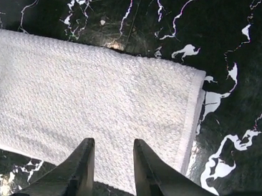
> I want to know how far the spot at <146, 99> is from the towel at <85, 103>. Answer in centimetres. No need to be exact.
6 centimetres.
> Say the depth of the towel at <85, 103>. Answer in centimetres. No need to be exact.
26 centimetres.
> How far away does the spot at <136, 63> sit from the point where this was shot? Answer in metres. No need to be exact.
0.24 metres.
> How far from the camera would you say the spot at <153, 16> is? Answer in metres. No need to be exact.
0.25 metres.
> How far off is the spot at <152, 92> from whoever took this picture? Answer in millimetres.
238 millimetres.
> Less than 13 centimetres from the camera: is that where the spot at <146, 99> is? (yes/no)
No.
